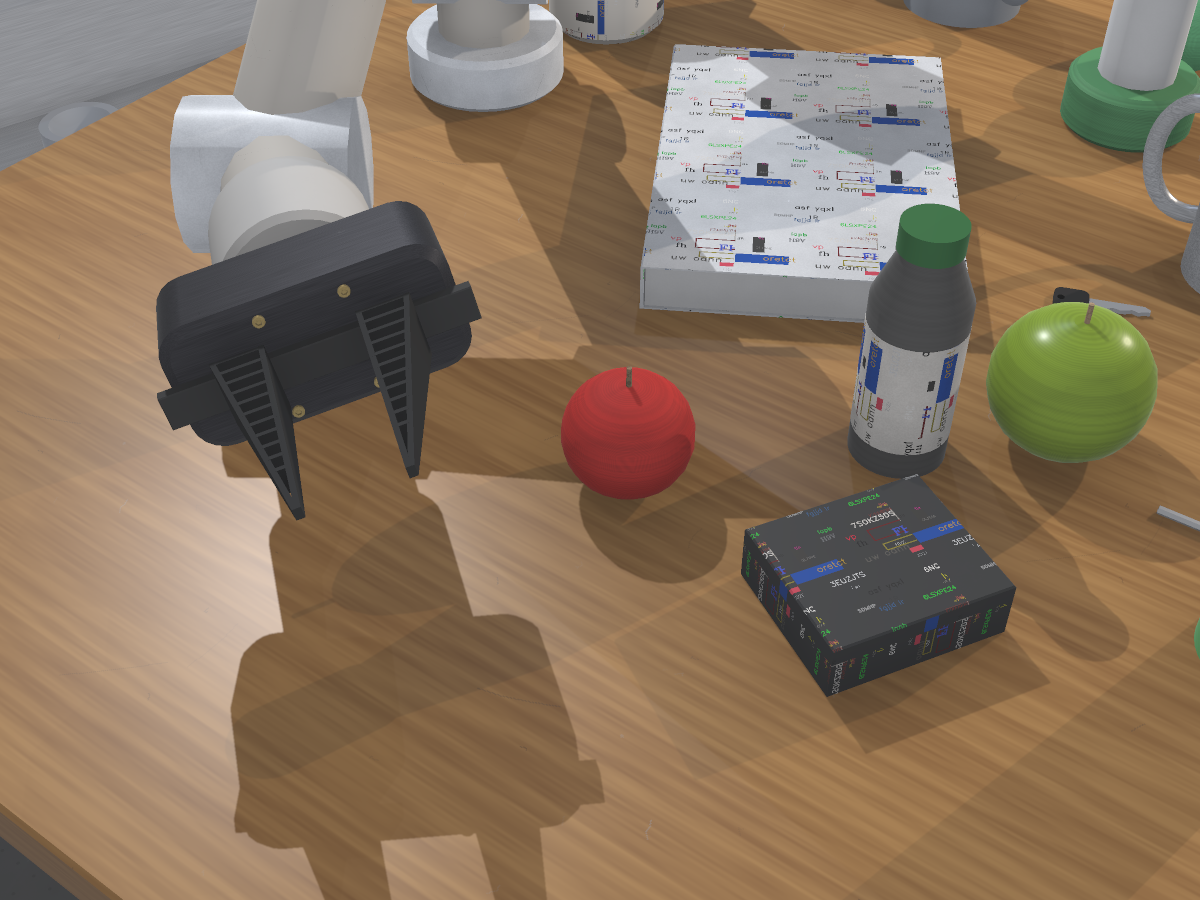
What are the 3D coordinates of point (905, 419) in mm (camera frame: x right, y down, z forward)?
(138, -14, 679)

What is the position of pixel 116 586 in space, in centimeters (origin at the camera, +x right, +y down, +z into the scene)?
(-21.0, 5.9, 65.3)

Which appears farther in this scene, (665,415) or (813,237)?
(813,237)

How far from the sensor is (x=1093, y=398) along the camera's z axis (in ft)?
2.178

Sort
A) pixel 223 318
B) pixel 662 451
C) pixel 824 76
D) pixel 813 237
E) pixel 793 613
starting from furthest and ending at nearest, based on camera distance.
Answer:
pixel 824 76 > pixel 813 237 > pixel 662 451 > pixel 793 613 > pixel 223 318

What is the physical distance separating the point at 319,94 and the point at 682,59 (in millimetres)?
313

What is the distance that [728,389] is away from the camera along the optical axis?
0.752 m

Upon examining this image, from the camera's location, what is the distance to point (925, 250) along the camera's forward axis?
0.628m

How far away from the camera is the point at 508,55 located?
0.938 meters

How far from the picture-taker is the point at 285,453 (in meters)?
0.518

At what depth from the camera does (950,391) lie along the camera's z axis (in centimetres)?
67.5

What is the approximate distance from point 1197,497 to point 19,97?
1666 mm

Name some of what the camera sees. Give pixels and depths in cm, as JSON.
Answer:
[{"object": "bottle", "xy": [914, 346], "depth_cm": 65.2}, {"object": "key", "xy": [1085, 296], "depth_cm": 80.4}]

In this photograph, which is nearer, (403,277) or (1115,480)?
(403,277)

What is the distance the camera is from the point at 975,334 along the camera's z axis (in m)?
0.785

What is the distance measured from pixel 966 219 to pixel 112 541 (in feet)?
1.312

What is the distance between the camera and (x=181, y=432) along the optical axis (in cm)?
72.8

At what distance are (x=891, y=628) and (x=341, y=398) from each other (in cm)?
23.6
